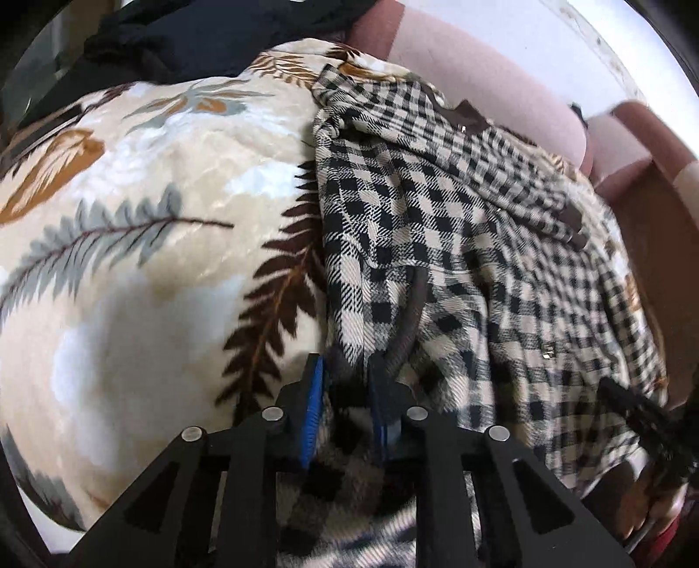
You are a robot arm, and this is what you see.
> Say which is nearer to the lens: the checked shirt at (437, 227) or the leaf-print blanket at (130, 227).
The leaf-print blanket
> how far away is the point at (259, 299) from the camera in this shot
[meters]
Around 0.134 metres
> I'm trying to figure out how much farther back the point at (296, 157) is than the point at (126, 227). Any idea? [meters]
Around 0.071 metres
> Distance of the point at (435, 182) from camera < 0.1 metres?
No
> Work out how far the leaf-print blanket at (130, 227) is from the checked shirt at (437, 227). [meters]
Around 0.214 metres
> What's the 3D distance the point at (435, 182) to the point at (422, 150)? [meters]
Around 0.041 metres
